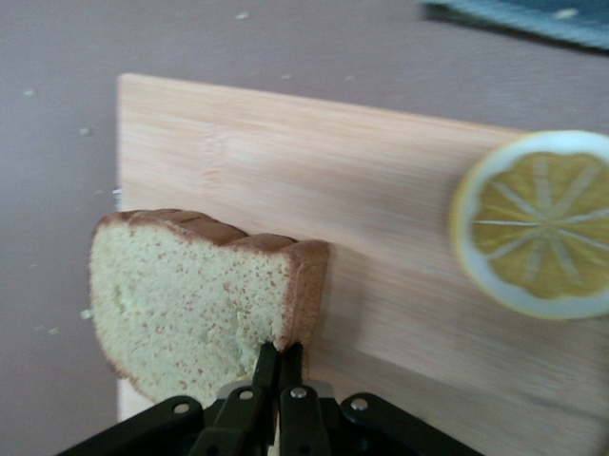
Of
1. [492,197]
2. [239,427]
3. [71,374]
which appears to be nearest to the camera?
[239,427]

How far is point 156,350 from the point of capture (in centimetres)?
18.3

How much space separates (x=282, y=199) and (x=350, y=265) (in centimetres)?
4.1

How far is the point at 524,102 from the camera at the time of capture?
0.396ft

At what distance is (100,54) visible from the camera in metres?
0.212

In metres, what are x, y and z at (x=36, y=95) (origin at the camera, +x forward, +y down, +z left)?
(0.249, -0.092, 0.184)

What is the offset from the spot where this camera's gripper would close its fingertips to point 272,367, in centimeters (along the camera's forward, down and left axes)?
(-2.6, -0.8, 0.2)

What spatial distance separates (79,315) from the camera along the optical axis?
280 millimetres

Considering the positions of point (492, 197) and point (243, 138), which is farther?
point (243, 138)

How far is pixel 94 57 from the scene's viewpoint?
0.215 m

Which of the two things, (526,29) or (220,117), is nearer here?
(526,29)

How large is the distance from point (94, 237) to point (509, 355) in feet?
0.651

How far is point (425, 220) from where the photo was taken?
133 mm

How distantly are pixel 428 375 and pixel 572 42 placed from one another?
124 millimetres

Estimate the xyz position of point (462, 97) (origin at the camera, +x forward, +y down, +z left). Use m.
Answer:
(0.129, -0.047, -0.055)

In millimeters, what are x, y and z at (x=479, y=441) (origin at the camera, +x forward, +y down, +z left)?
(139, 81, -66)

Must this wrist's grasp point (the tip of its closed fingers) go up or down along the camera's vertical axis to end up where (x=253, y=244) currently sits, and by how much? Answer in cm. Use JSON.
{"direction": "up", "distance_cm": 5.4}

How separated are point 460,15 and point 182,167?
0.135 m

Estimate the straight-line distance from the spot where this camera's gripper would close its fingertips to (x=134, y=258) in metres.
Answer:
0.087

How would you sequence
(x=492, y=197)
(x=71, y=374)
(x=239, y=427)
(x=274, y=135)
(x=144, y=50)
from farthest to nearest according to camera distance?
(x=71, y=374), (x=144, y=50), (x=274, y=135), (x=492, y=197), (x=239, y=427)

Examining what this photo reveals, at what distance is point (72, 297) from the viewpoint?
279mm

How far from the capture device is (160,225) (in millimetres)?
167

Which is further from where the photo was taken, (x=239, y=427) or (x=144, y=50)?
(x=144, y=50)

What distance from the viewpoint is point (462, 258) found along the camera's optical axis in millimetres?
128

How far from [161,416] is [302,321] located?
6.2 cm

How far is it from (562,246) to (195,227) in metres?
0.138

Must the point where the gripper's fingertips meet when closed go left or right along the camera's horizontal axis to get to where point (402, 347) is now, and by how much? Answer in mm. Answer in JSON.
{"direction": "right", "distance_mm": 49}
